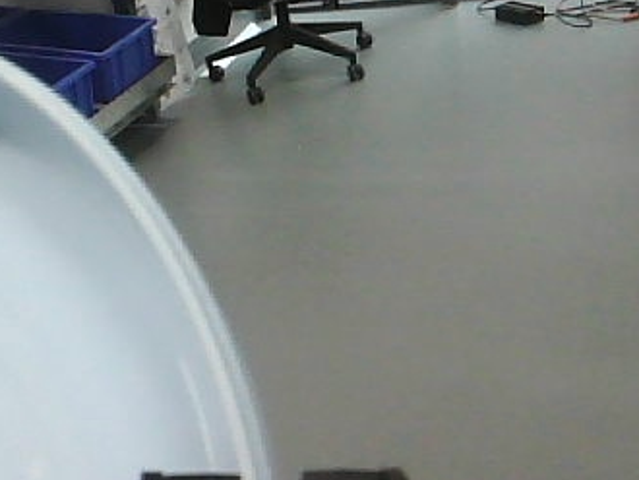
Q: Depth-wise, which is further back, the surface at (82, 148) or the surface at (275, 341)?
A: The surface at (275, 341).
Q: Determine the distance from the surface at (130, 254) to the surface at (8, 295). Use centimetres.
A: 2.6 cm.
Q: Along the viewing direction, how far away is the surface at (8, 295), in centimetres?
A: 15.2 cm.
Q: is the surface at (283, 289) behind the surface at (130, 254) depth-wise
A: Yep.
Q: Give me the range from the camera to the surface at (140, 233). Use centimetres.
A: 13.6 cm.
